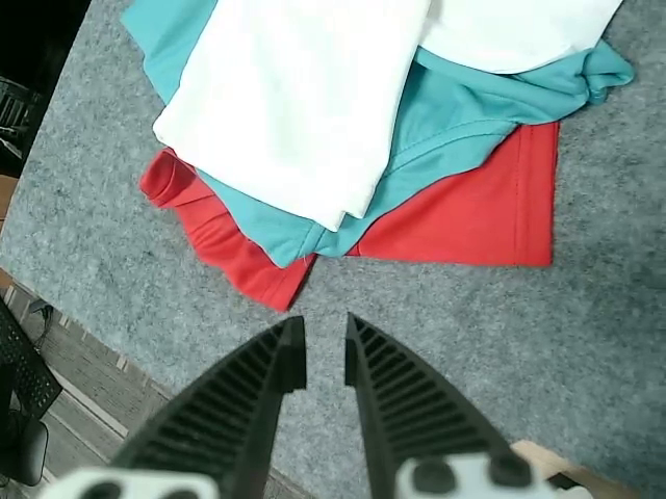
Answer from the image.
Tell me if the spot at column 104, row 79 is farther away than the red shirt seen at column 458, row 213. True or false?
True

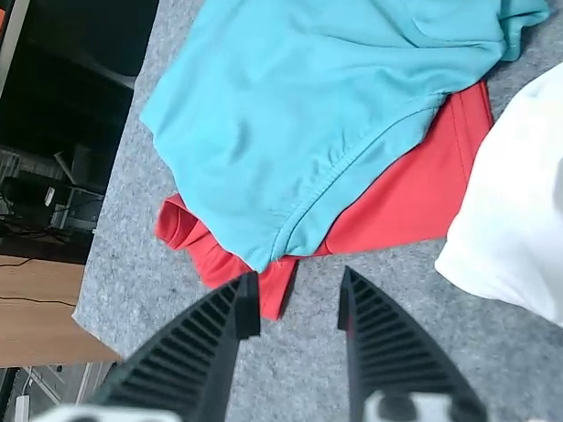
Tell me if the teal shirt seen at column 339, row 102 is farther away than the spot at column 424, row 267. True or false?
True

